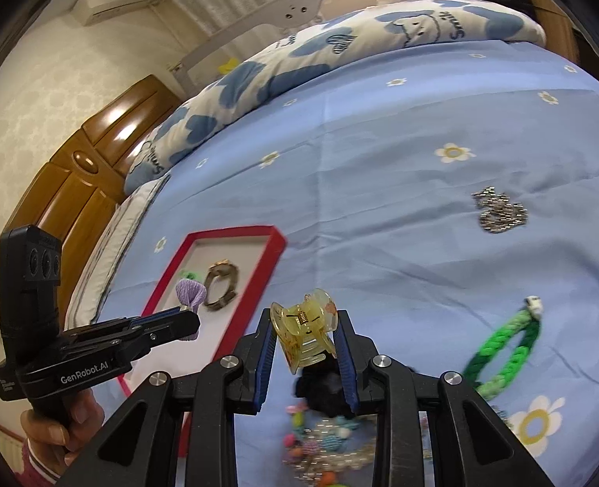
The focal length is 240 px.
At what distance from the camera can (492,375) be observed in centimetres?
10.5

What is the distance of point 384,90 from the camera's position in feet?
1.356

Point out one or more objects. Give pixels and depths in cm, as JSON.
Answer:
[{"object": "glossy wooden wardrobe", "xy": [114, 134], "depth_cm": 95.9}]

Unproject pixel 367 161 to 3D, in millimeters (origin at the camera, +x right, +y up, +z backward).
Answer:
(90, 110, -300)

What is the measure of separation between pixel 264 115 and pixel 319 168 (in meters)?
0.454

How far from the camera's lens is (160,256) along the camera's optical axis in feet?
1.525

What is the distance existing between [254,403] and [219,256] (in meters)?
0.298

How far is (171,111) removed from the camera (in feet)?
4.306

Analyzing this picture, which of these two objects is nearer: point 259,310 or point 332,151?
point 259,310

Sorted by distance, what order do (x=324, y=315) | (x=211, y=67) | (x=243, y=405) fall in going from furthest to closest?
1. (x=211, y=67)
2. (x=324, y=315)
3. (x=243, y=405)

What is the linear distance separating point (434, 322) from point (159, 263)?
490mm

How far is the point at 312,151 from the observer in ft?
1.254

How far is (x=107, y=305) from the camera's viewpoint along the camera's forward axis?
50.4 cm

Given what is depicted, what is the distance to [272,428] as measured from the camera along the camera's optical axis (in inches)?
6.14

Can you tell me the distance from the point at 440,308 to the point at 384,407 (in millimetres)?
128

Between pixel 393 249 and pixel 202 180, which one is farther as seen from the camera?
pixel 202 180

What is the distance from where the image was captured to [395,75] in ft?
1.469

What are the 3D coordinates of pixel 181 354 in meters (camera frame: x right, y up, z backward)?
(-0.152, -0.140, -0.258)
